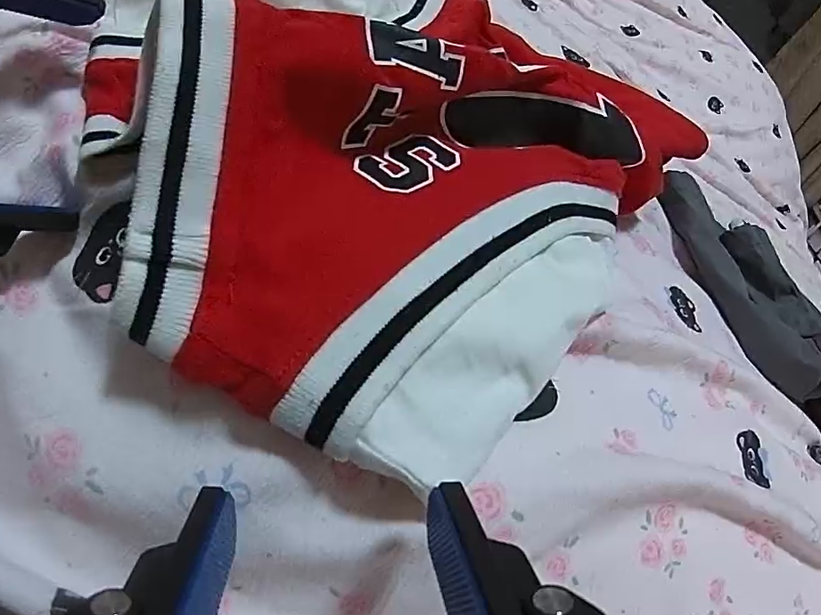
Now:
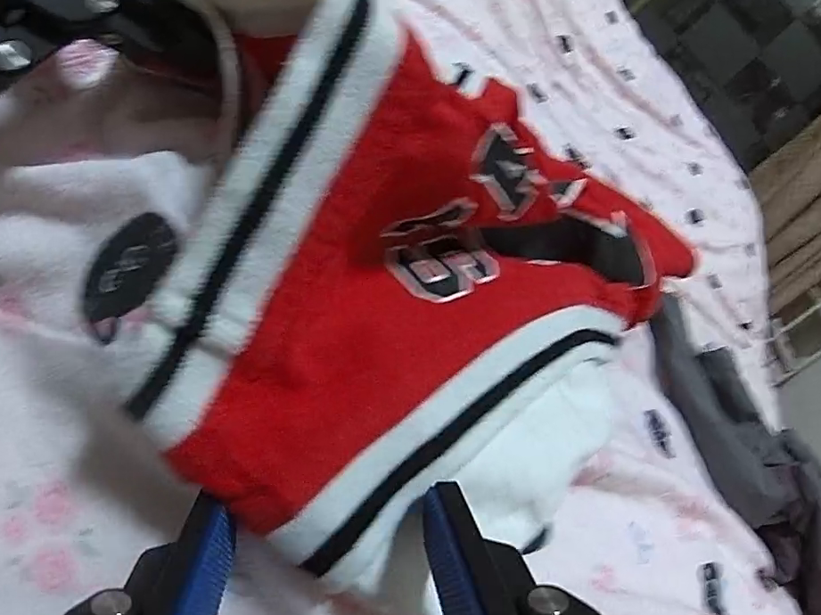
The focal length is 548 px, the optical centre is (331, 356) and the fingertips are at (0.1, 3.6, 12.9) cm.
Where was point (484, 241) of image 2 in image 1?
[450, 135]
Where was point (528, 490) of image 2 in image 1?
[517, 353]
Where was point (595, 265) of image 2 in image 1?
[578, 147]
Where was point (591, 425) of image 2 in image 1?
[584, 292]
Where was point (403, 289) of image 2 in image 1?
[370, 186]
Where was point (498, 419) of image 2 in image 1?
[476, 289]
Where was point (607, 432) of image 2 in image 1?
[605, 299]
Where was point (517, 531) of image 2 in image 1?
[513, 395]
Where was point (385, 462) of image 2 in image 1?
[364, 333]
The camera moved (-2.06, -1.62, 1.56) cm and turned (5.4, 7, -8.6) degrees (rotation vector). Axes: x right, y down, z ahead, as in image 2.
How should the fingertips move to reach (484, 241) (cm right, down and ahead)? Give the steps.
Same point in image 1: (450, 135)
Lens distortion: large, but it mostly cancels out here
With the camera's turn undone = (450, 135) rotated by (-5.4, -7, 8.6) degrees = (405, 211)
Disparity in x = 405 - 484 = -79 px
Pixels from centre = 405 - 331 = 74 px
Depth = (focal length * move right - pixels from centre * move ahead) / disparity = (548 * (-2.06) - 74 * 1.56) / (-79) = (-1128.88 - 115.44) / (-79) = -1244.32 / (-79) = 15.8 cm
Right of the camera ~ 4.6 cm
Down from the camera ~ -3.4 cm
Offset = (right, down, depth) - fingertips = (4.6, -3.4, 15.8) - (0.1, 3.6, 12.9) = (4.5, -7.0, 2.9) cm
Would closing now pinch that exact spot? no
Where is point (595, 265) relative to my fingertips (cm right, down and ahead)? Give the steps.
Same point in image 1: (578, 147)
Lens distortion: too large to triangulate
Estimated depth ~ 21.0 cm
Right of the camera ~ 11.1 cm
Down from the camera ~ -3.8 cm
Offset = (right, down, depth) - fingertips = (11.1, -3.8, 21.0) - (0.1, 3.6, 12.9) = (11.0, -7.4, 8.1) cm
Would closing now pinch that exact spot? no
